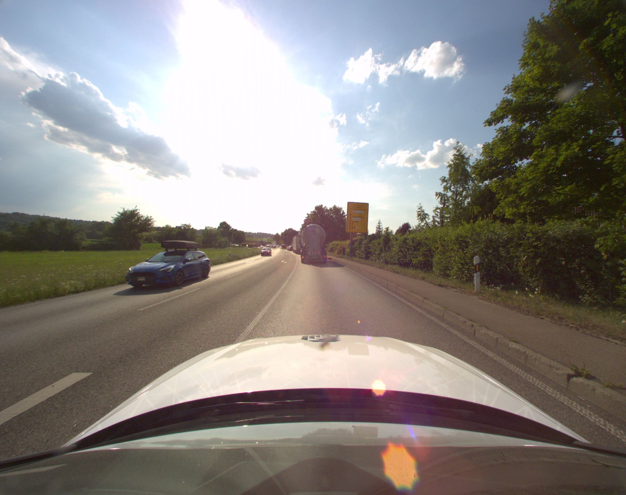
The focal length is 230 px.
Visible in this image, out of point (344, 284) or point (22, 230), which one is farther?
point (22, 230)

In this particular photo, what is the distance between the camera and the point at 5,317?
5.43 meters

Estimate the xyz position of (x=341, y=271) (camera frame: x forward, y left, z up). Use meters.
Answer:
(15.24, -1.55, -1.60)

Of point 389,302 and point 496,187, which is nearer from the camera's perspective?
point 389,302

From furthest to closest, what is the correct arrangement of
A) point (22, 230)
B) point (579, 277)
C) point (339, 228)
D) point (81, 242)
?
point (339, 228), point (81, 242), point (22, 230), point (579, 277)

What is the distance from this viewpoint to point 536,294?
5.95 m

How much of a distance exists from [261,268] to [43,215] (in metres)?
41.8

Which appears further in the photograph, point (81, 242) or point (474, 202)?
point (81, 242)

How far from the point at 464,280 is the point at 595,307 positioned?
366 cm

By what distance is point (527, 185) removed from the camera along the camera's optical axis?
23.5ft

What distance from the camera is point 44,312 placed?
19.0 ft

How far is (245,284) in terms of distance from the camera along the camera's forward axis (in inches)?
393

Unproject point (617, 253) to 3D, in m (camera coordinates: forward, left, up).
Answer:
(4.75, -6.08, -0.14)

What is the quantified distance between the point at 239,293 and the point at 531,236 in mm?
8611

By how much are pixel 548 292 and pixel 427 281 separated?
360cm

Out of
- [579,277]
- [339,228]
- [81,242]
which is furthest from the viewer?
[339,228]

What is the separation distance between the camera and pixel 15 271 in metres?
11.3

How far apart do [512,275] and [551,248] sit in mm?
1163

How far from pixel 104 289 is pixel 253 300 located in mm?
6742

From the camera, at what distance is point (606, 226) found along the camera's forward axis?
197 inches

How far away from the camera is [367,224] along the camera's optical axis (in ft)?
89.8

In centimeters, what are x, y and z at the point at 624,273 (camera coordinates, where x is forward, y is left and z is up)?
(420, -552, -49)

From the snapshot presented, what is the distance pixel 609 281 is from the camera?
176 inches
